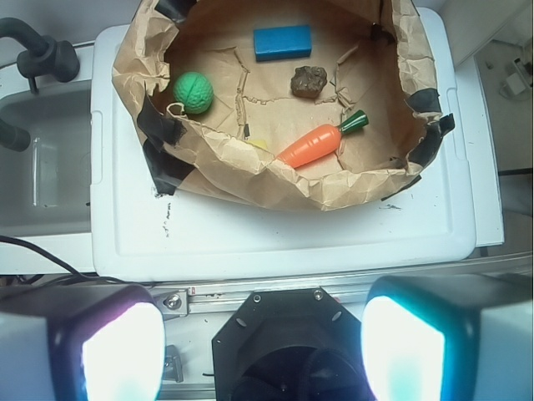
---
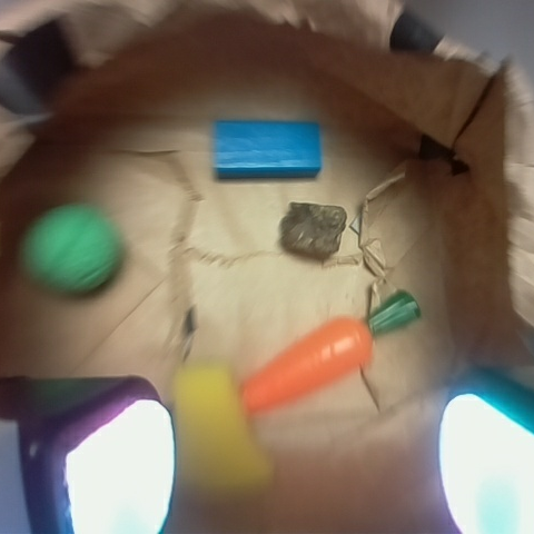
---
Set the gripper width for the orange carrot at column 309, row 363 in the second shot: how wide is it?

2.8 cm.

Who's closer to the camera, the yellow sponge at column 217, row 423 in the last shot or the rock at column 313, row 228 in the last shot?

The yellow sponge.

